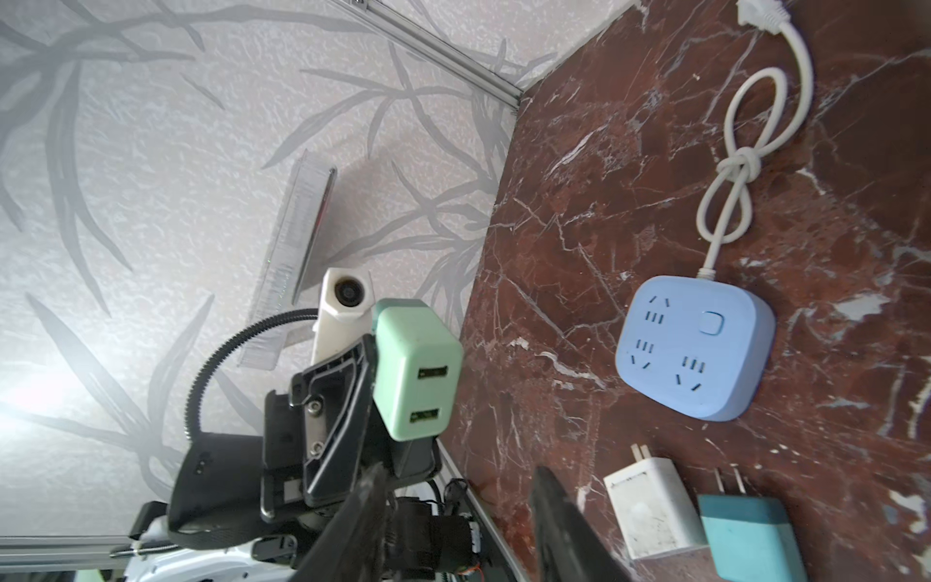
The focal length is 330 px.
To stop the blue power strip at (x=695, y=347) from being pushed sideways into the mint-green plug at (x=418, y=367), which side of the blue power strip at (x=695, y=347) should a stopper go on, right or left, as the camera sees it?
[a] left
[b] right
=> a
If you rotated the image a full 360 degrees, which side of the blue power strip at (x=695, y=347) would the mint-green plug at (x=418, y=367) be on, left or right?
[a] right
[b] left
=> b
